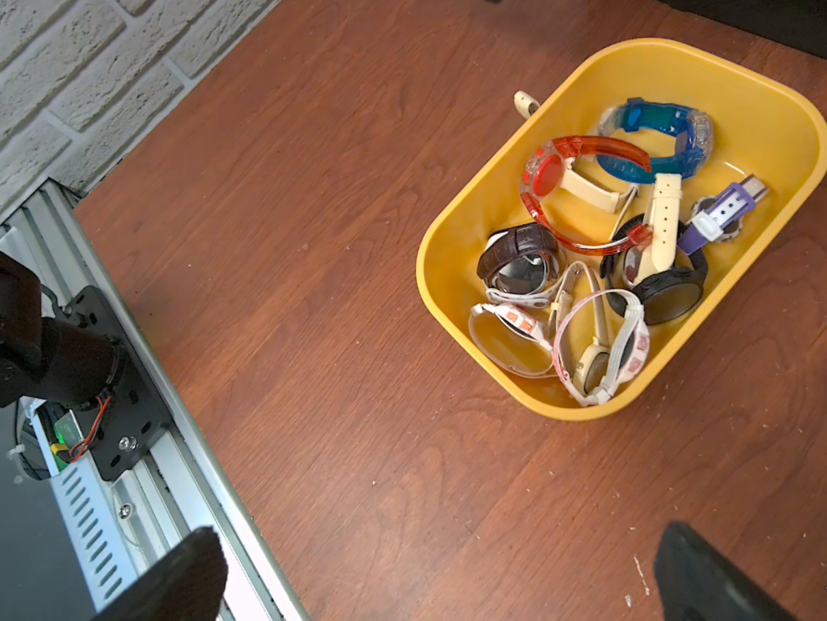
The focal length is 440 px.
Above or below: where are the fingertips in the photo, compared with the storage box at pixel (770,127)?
The fingertips appear below the storage box at pixel (770,127) in the photo.

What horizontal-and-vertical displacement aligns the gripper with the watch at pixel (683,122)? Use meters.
Shift it 0.170m to the right and 0.055m up.

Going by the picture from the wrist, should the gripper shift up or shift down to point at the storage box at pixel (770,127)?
Head up to aim at the storage box at pixel (770,127).

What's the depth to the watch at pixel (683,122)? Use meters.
0.319m or so.

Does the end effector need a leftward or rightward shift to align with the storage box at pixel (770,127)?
Hmm, right.

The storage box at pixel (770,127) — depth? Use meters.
Roughly 0.286m.

